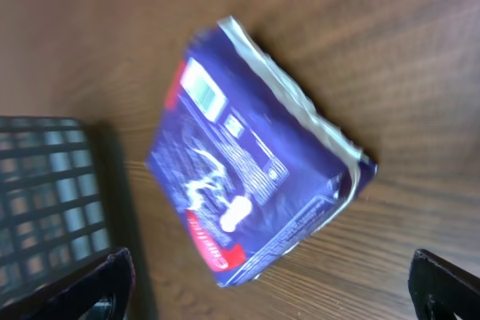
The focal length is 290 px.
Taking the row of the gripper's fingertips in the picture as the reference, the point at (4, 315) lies below it.
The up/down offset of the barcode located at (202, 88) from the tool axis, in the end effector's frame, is 0.039 m up.
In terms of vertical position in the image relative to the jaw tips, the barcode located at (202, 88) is further up.
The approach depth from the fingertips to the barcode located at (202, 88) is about 0.097 m.
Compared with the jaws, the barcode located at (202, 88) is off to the left.
